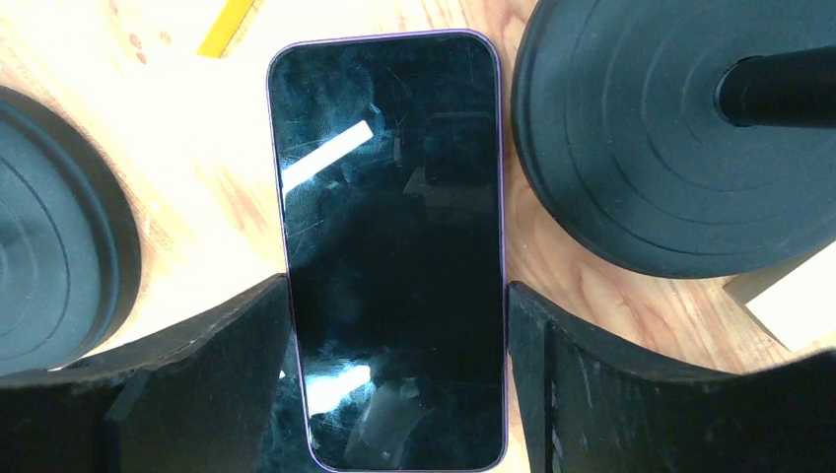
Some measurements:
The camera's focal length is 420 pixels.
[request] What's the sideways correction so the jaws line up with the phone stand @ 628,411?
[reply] It's 1.4 inches right.
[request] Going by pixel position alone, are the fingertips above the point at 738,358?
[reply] Yes.
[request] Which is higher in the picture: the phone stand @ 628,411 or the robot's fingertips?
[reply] In the picture, the robot's fingertips appear higher than the phone stand @ 628,411.
